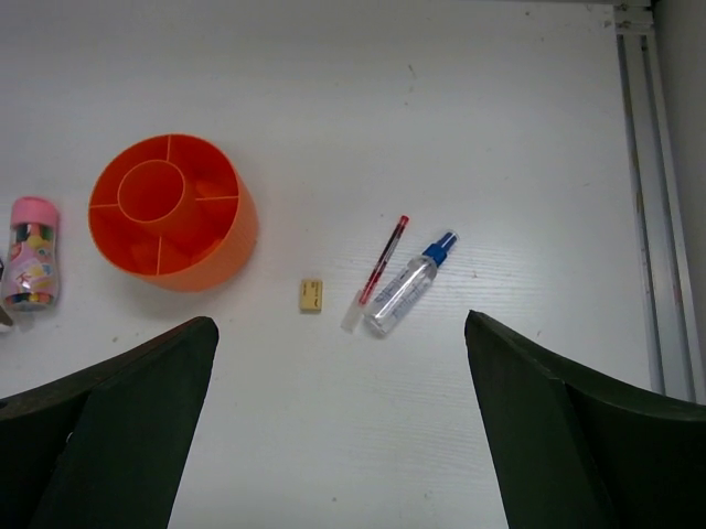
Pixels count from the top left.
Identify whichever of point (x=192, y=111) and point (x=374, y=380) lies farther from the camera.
point (x=192, y=111)
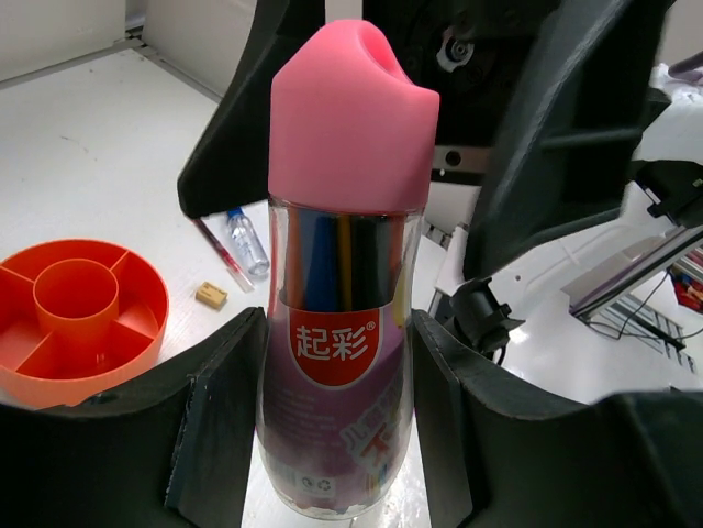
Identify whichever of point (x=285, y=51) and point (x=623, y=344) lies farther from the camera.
point (x=623, y=344)
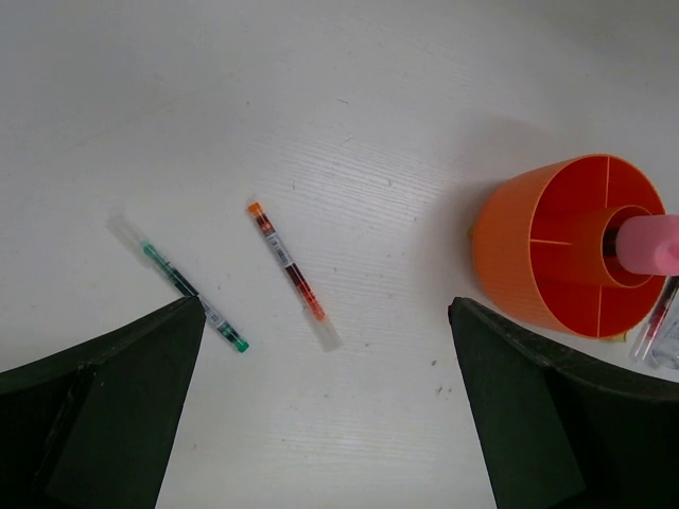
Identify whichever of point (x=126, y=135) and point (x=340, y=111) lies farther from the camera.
point (x=340, y=111)
